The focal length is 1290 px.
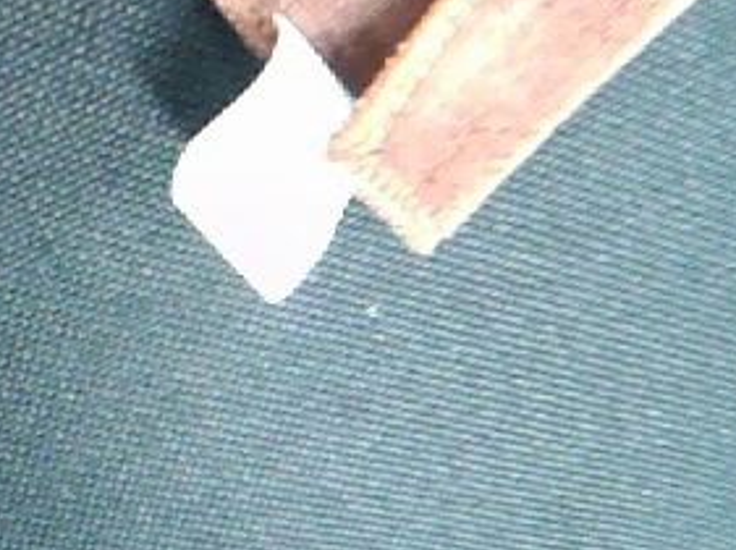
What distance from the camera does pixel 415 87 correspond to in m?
0.181

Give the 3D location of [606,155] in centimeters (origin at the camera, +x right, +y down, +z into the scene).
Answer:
(3.7, -1.9, 21.3)

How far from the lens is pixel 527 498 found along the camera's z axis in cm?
24.2

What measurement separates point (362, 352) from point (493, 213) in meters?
0.030

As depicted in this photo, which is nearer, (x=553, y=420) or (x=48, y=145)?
(x=48, y=145)

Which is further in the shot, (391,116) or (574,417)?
(574,417)

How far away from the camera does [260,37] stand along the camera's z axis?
0.585 ft

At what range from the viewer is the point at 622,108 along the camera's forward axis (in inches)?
8.29

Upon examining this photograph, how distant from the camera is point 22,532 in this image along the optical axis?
20.3 centimetres

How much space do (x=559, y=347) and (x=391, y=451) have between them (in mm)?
34

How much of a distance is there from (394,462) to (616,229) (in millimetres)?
53

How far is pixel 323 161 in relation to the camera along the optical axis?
0.182 meters

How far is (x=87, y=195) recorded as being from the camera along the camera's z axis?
18.1cm

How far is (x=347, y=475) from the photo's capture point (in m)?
0.223

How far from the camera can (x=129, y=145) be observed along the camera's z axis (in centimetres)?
18.0

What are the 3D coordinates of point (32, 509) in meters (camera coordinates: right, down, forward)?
(-0.054, 0.038, 0.202)

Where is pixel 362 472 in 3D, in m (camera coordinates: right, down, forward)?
(-0.001, 0.034, 0.224)

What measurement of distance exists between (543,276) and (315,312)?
4.0 centimetres

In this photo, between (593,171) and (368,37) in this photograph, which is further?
(593,171)

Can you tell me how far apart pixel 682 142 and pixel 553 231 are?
0.079 ft
